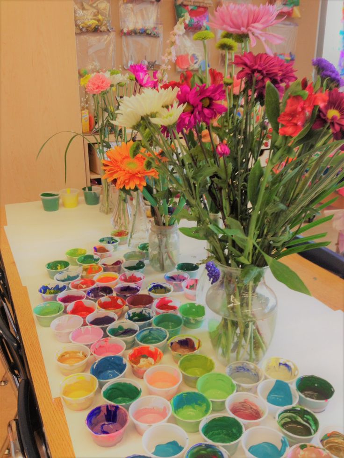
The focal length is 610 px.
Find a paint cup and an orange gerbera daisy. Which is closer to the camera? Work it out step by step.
Paint cup: at (222, 431), depth ≈ 97.6 cm
Orange gerbera daisy: at (126, 168), depth ≈ 133.0 cm
Depths: 97.6 < 133.0
Closer to the camera: paint cup
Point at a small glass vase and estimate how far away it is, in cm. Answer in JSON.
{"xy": [237, 314], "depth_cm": 108.0}
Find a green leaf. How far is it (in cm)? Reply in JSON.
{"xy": [272, 105], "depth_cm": 91.0}
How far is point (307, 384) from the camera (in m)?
1.063
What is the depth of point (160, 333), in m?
1.186
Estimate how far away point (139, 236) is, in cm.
164.1
